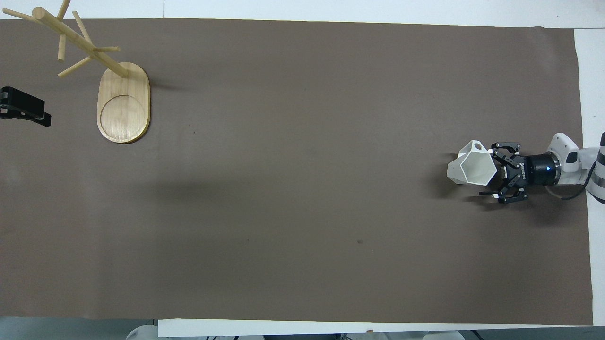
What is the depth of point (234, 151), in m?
0.855
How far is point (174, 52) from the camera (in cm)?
87.9
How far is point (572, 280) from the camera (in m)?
0.834
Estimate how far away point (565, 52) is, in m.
0.880
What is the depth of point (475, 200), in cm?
84.5
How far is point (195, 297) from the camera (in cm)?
82.1
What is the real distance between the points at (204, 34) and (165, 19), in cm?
11.7
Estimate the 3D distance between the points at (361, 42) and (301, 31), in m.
0.168
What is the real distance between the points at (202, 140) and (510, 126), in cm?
83.0
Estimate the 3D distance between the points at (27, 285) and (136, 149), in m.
0.435
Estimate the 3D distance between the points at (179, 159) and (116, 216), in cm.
21.9
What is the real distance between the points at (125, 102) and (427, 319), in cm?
96.9
